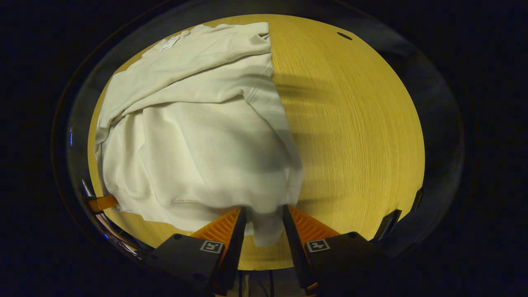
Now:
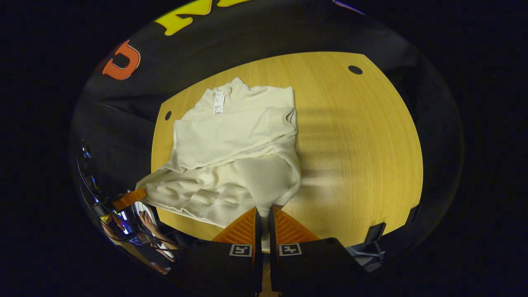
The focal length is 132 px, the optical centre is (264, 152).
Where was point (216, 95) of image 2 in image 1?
[168, 40]
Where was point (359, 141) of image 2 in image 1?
[364, 90]
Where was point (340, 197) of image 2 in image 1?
[352, 172]
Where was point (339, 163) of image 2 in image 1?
[344, 110]
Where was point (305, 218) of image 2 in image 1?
hidden
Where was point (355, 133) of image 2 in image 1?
[356, 79]
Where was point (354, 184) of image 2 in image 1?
[370, 149]
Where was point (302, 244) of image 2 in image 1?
on the gripper
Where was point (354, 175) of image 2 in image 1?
[368, 134]
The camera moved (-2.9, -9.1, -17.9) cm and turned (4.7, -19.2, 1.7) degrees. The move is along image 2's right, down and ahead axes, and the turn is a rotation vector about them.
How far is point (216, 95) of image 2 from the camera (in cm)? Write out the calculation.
In image 1: (168, 40)
Lens distortion: too large to triangulate
Estimated depth ≈ 42.8 cm
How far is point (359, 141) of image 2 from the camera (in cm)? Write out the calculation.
In image 1: (364, 90)
Lens distortion: too large to triangulate
Estimated depth ≈ 28.4 cm
